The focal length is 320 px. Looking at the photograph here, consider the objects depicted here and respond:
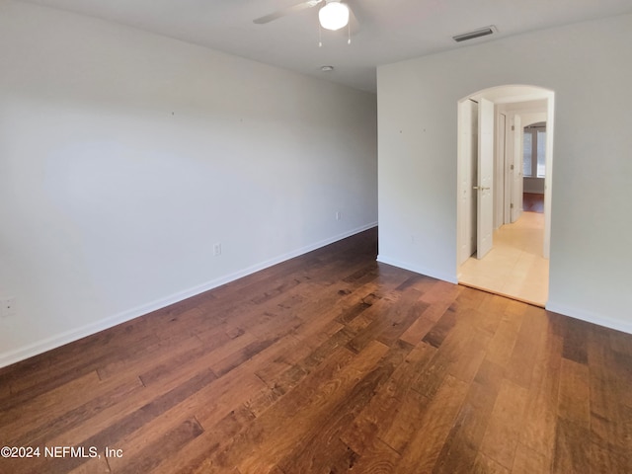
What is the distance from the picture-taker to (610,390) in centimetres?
196

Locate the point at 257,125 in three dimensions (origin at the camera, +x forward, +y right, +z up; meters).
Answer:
(3.88, -0.72, 1.36)

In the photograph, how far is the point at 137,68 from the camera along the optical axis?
281 cm

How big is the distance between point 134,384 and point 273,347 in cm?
97

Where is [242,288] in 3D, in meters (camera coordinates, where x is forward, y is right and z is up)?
(3.63, -0.84, -0.59)

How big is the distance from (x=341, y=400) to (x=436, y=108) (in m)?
3.06

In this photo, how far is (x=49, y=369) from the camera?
2.34 metres

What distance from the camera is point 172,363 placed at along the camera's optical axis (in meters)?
2.37

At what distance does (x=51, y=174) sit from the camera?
8.10 ft

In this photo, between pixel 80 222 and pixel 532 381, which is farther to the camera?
pixel 80 222

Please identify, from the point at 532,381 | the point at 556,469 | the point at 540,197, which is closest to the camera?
the point at 556,469

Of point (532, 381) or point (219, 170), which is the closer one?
point (532, 381)

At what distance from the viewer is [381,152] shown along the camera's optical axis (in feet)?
13.3

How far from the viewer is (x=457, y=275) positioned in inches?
144

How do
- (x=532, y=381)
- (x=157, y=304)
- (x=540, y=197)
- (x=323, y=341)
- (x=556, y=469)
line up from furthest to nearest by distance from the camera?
(x=540, y=197) > (x=157, y=304) > (x=323, y=341) > (x=532, y=381) > (x=556, y=469)

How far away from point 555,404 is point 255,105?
3.87m

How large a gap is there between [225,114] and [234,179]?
719mm

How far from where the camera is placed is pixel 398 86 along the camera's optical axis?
3.70m

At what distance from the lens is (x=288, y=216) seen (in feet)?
14.7

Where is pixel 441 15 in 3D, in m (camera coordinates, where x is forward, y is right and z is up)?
(2.46, 0.98, 1.72)

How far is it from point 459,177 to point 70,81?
12.3ft

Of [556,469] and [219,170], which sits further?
[219,170]

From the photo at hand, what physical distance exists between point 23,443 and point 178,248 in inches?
73.9
